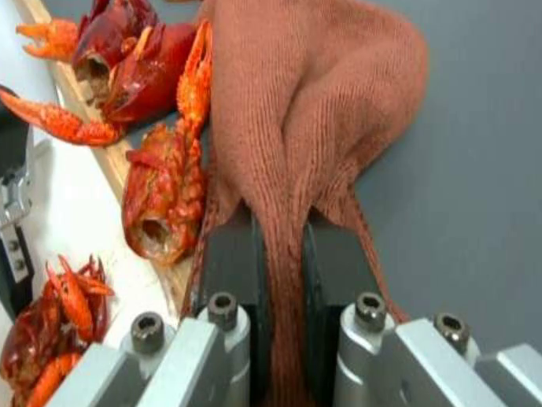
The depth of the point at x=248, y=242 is 4 inches.
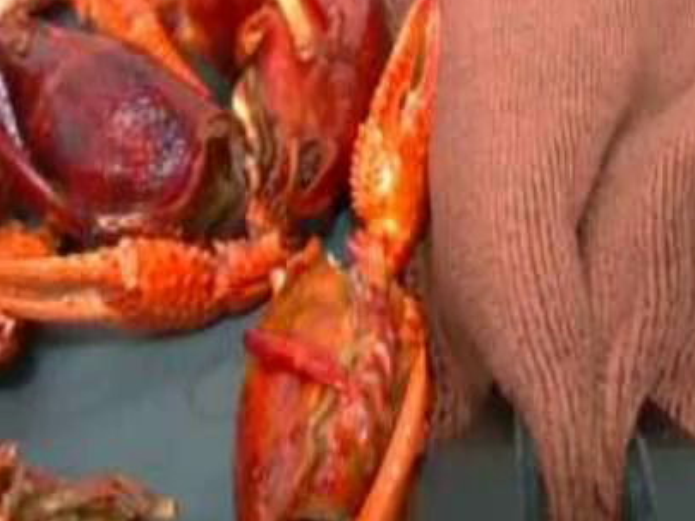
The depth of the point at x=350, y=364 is 5 inches.
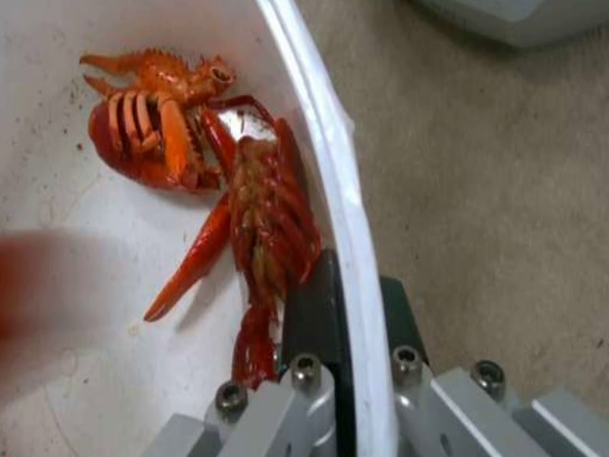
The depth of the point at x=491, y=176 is 27 inches.
